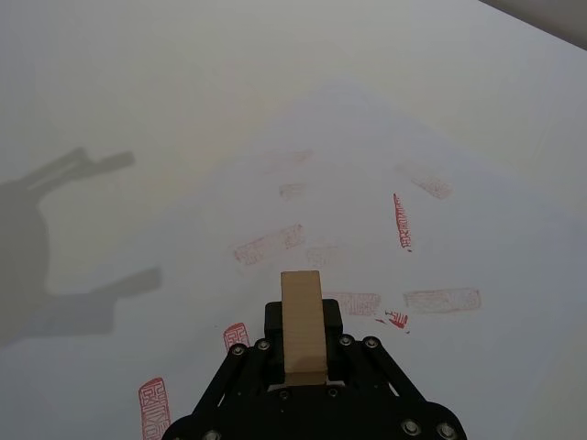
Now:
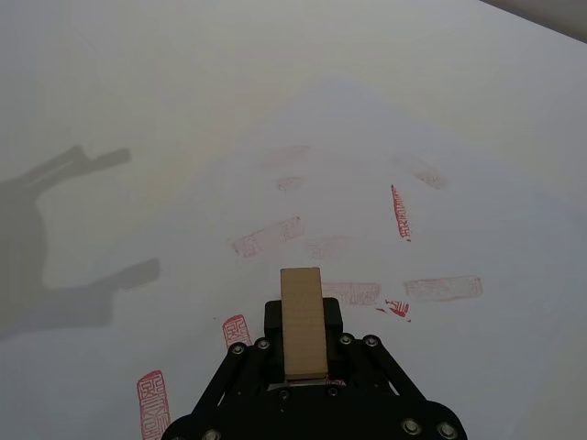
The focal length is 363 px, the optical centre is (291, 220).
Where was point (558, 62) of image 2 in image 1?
[546, 105]
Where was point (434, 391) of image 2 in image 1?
hidden
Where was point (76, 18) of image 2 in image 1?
[87, 39]
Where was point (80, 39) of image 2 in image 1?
[90, 61]
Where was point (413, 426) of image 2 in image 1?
on the gripper
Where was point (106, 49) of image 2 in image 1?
[116, 71]
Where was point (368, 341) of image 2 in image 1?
on the gripper
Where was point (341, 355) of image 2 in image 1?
on the gripper
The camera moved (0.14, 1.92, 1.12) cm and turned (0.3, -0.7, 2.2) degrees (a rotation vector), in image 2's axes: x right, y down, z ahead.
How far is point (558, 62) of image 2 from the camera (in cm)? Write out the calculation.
Match in image 1: (546, 105)
Lens distortion: small
With the camera's turn undone = (546, 105) rotated by (-0.3, 0.7, -2.2) degrees = (548, 96)
Shift in y = 96 - 62 = 34 px
Pixels from centre = 96 - 220 = -124 px
Depth = (focal length * move down - pixels from centre * move ahead) / shift = (363 * 1.92 - (-124) * 1.12) / 34 = (696.96 - (-138.88)) / 34 = 835.84 / 34 = 24.6 cm
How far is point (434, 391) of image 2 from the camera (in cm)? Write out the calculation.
Match in image 1: hidden, so can't triangulate
Depth by eye ~ 17.0 cm
